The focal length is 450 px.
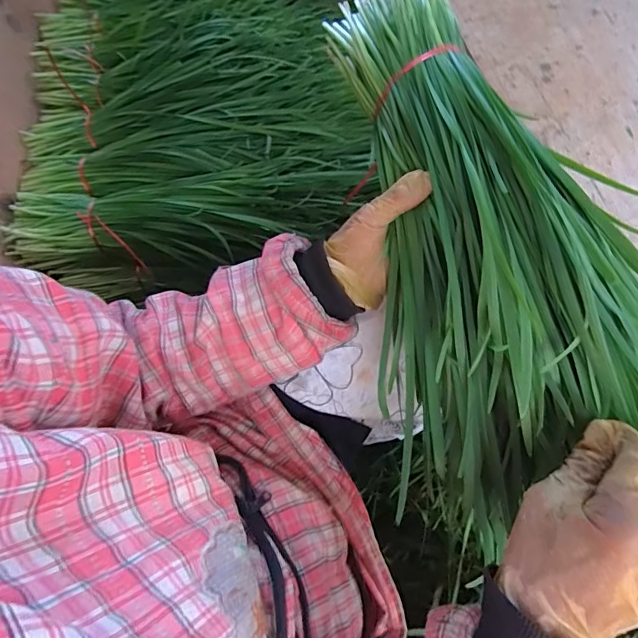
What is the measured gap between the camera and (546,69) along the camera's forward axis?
1.759 feet

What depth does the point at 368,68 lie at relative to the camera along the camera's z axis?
13.96 inches

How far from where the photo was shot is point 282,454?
406 mm

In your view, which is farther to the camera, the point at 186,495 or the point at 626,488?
the point at 186,495

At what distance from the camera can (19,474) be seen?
0.21 m

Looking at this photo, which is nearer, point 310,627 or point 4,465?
point 4,465

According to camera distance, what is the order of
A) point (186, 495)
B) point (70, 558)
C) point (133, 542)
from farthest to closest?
point (186, 495) → point (133, 542) → point (70, 558)

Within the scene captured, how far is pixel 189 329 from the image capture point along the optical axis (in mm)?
369

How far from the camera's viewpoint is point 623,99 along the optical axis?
1.626ft

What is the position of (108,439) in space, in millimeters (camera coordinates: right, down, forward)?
(-107, 62, 261)

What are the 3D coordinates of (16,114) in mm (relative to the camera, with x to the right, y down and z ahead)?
(-464, -324, 769)

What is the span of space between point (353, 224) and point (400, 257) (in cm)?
4.5

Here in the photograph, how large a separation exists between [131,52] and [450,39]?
26.82 inches

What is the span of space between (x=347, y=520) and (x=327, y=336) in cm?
15.9

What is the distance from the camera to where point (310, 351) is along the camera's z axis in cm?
37.2

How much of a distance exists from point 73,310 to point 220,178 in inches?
15.52

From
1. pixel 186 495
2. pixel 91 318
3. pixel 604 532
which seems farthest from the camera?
pixel 91 318

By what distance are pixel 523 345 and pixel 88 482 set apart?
245 mm

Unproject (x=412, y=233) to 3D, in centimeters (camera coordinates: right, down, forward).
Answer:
(7.4, -6.6, 33.5)

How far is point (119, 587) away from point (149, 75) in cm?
76.4

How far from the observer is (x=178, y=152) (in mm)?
688

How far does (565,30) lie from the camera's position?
558 millimetres
